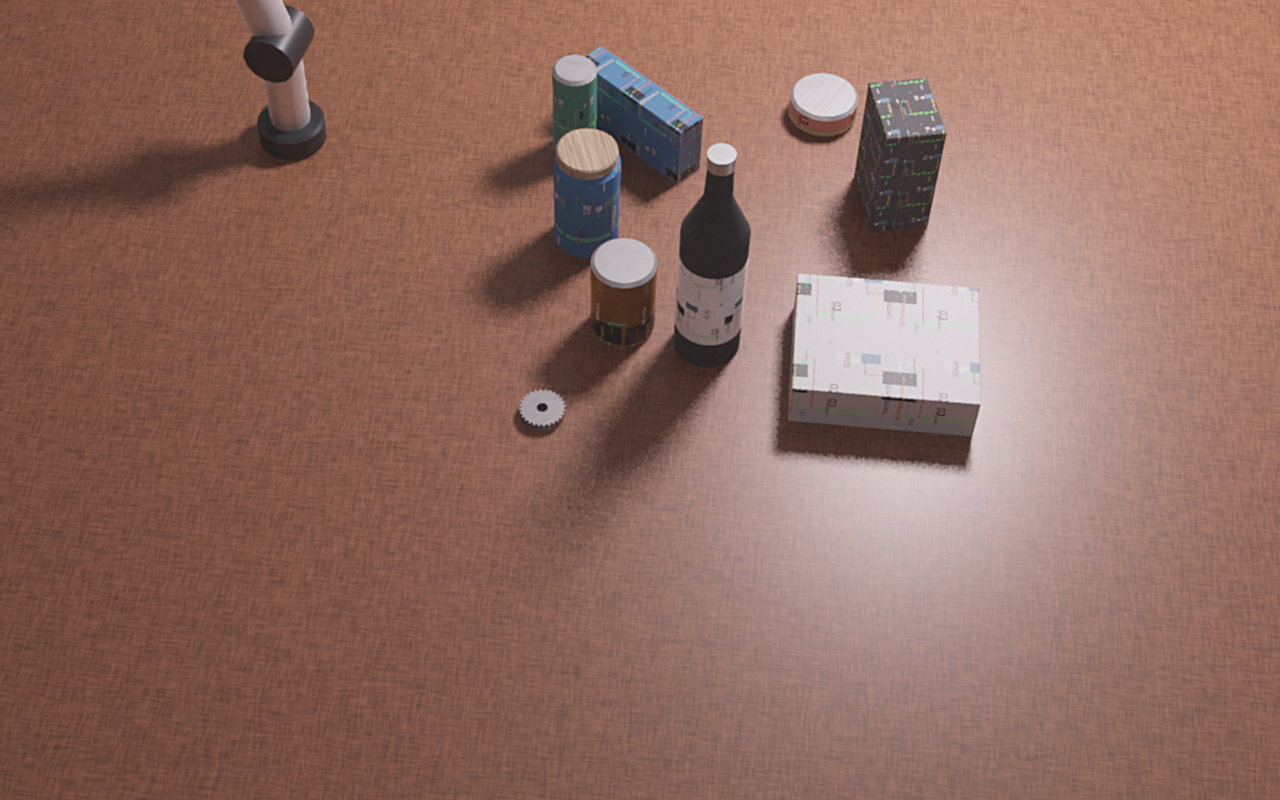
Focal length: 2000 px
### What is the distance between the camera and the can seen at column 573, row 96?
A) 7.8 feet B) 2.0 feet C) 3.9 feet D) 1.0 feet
A

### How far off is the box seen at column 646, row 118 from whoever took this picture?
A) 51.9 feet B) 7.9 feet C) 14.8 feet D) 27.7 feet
B

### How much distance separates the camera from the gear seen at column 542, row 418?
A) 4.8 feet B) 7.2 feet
B

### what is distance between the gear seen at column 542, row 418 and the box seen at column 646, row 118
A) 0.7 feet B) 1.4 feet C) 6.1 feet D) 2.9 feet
B

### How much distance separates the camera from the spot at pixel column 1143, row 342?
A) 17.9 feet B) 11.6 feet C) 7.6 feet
C

